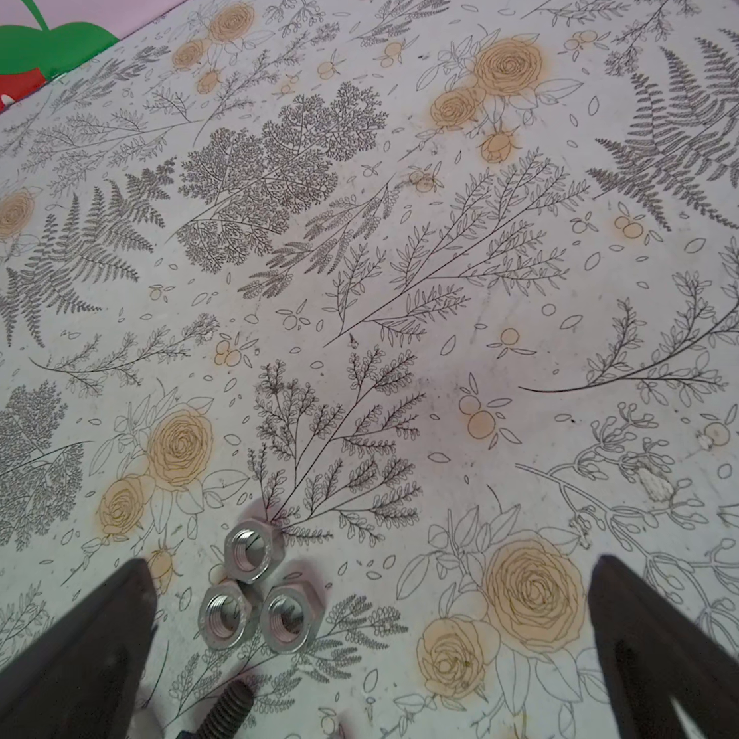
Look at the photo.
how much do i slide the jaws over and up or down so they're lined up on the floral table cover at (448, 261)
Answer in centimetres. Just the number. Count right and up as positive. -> 3.9, 1.2
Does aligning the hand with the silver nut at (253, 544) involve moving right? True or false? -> false
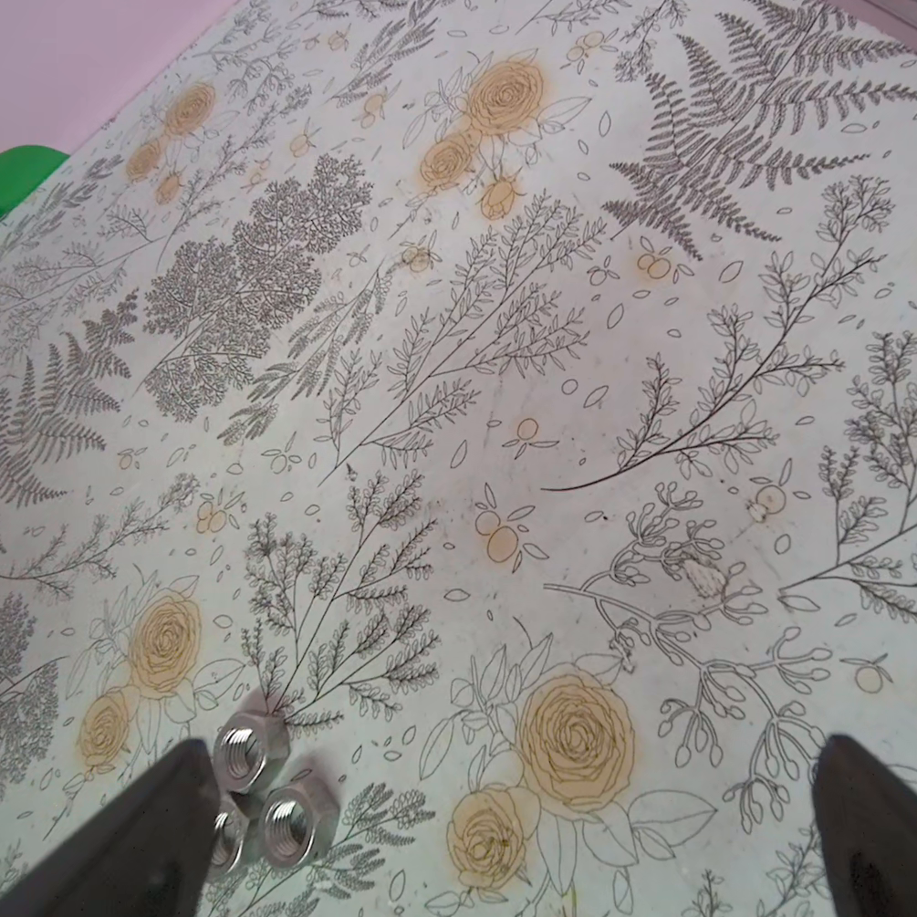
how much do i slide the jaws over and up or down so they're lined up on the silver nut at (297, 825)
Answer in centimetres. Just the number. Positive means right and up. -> -8.0, -13.1
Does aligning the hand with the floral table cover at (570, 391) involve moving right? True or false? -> true
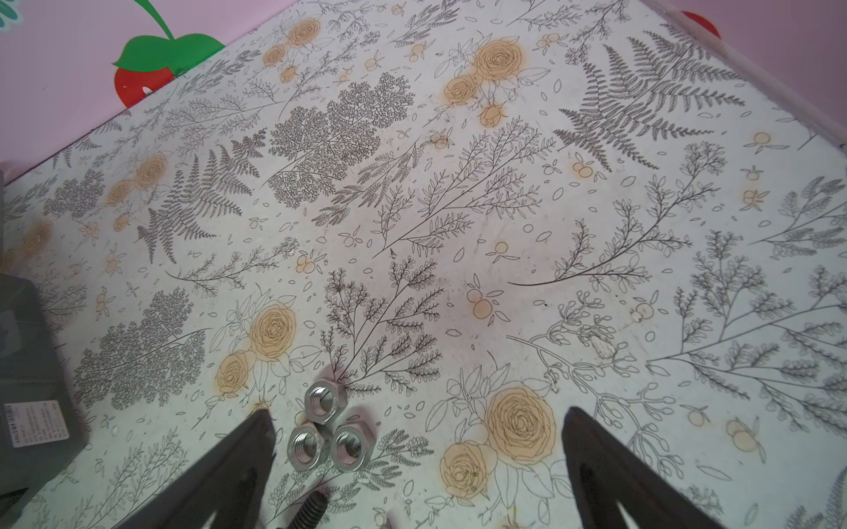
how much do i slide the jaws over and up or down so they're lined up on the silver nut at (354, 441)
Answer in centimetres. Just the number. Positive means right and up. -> -4.1, -9.3
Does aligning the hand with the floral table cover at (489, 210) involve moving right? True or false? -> true
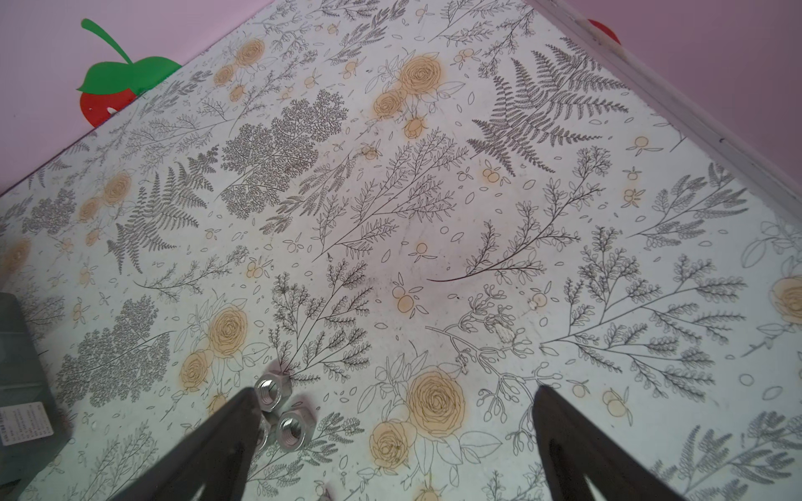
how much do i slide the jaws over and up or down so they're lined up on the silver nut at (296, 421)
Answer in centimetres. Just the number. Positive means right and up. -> -7.4, -11.3
